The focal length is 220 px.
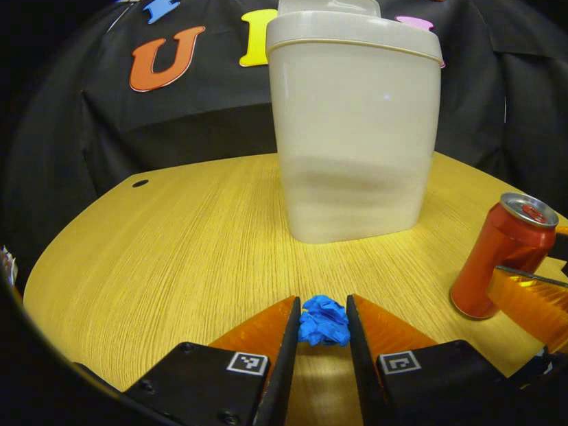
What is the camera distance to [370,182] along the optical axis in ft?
0.682

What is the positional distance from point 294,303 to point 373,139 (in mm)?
172

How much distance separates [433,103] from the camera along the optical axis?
0.157 m

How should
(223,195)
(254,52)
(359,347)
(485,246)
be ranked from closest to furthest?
(359,347) < (485,246) < (223,195) < (254,52)

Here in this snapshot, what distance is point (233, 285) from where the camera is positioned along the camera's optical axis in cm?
20.6

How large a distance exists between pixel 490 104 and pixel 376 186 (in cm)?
78.2

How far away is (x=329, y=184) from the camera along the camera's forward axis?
21.0 cm

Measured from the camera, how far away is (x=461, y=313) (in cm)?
12.7

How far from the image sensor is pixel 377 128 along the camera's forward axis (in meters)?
0.174

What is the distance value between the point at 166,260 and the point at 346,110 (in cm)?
27.4

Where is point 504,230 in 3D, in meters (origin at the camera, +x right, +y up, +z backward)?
(0.137, -0.014, -0.085)

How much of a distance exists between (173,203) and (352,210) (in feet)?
1.118

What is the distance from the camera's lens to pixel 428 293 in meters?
0.160

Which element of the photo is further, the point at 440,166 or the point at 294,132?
the point at 440,166

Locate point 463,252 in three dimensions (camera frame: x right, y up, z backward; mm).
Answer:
(209, -57, -191)

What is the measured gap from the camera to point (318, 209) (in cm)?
22.6

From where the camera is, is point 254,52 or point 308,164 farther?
point 254,52

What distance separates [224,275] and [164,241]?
129mm

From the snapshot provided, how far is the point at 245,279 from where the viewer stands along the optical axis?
21.2cm

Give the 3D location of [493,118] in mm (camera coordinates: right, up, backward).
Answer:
(731, 401, -440)

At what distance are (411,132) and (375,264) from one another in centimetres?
15.9

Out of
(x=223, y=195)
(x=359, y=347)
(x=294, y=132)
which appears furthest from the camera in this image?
(x=223, y=195)
